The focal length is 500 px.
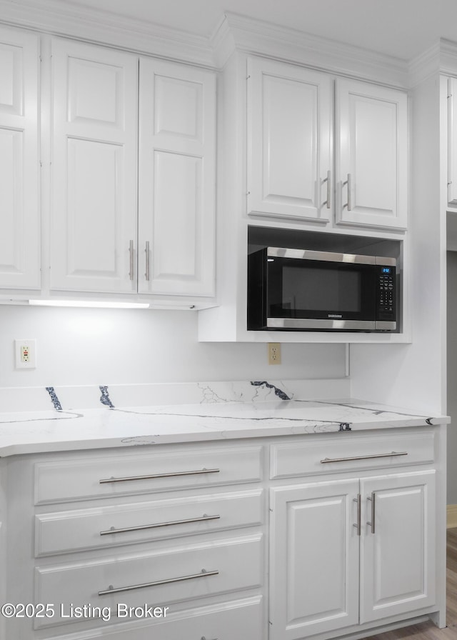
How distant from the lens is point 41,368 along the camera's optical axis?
209 cm

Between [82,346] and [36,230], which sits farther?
[82,346]

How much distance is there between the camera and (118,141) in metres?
1.92

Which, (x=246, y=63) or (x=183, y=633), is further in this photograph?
(x=246, y=63)

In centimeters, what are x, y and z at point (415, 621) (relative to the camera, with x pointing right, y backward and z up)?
(77, -205, -124)

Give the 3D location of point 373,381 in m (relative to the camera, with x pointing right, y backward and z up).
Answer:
(0.71, -2.43, -0.30)

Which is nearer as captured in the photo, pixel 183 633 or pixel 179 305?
pixel 183 633

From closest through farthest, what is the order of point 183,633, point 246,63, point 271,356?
1. point 183,633
2. point 246,63
3. point 271,356

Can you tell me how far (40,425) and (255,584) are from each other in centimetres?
95

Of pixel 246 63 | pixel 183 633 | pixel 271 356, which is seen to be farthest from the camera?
pixel 271 356

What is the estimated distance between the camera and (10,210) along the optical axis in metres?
1.79

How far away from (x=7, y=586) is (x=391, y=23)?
239 centimetres

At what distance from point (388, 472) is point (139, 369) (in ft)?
3.72

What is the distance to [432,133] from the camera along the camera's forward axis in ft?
7.05

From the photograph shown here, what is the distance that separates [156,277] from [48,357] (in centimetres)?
59

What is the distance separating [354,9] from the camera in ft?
6.15

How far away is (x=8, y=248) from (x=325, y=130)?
136 cm

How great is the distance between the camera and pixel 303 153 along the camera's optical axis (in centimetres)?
206

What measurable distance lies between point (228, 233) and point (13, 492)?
1.21m

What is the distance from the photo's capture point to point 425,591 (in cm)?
201

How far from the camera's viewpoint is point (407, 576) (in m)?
1.98

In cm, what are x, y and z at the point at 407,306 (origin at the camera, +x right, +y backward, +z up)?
(80, -221, 6)

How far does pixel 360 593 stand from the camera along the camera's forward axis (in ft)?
6.22
